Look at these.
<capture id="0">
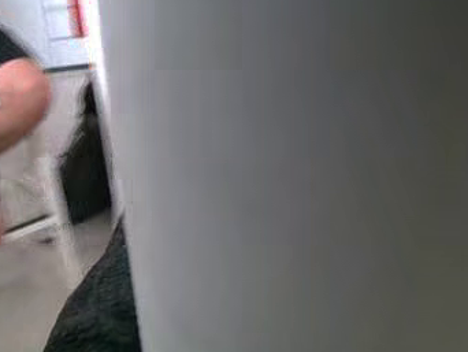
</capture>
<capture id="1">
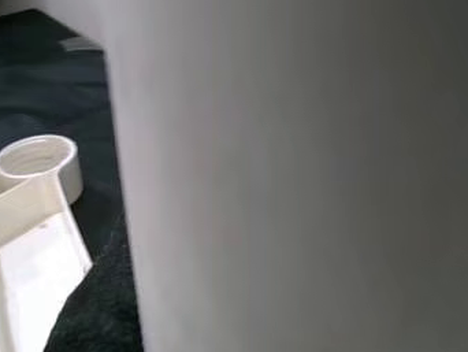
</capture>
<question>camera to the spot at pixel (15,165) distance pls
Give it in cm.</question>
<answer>38.0 cm</answer>
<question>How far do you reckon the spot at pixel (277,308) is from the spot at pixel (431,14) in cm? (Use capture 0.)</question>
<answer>3.0 cm</answer>
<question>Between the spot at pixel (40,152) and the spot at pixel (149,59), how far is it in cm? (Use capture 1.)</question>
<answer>36.4 cm</answer>
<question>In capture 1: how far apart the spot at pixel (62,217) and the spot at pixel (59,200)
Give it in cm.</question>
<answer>1.1 cm</answer>
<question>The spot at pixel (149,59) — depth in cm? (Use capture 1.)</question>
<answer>5.3 cm</answer>
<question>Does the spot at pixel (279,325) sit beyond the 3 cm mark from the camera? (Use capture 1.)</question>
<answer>Yep</answer>
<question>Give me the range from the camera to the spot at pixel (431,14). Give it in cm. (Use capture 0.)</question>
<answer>4.0 cm</answer>
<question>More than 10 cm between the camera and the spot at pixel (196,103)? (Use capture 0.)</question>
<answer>Nope</answer>
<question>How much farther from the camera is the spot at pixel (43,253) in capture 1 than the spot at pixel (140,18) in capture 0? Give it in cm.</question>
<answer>28.0 cm</answer>
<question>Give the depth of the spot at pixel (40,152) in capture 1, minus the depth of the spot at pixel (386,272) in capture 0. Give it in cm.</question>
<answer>34.4 cm</answer>
